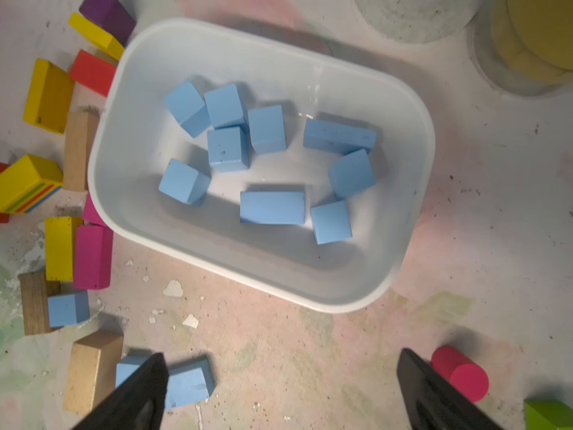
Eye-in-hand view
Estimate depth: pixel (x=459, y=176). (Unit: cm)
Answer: 23.5 centimeters
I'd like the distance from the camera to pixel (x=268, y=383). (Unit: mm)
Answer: 233 millimeters
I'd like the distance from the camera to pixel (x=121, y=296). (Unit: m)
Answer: 0.244 meters
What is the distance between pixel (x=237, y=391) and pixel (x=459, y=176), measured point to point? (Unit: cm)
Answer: 28.9 centimeters
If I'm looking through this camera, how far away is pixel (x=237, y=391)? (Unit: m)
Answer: 0.234 meters
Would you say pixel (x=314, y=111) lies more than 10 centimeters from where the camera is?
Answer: yep
